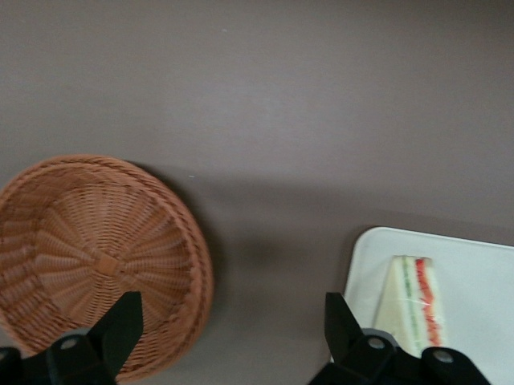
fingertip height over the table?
0.245 m
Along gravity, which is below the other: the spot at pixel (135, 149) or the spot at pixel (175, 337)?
The spot at pixel (135, 149)
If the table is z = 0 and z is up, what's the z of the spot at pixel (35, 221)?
0.020 m
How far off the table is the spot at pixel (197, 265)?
0.053 m
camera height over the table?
0.398 m
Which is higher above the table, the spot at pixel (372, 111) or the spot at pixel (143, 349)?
The spot at pixel (143, 349)
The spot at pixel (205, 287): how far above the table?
0.056 m
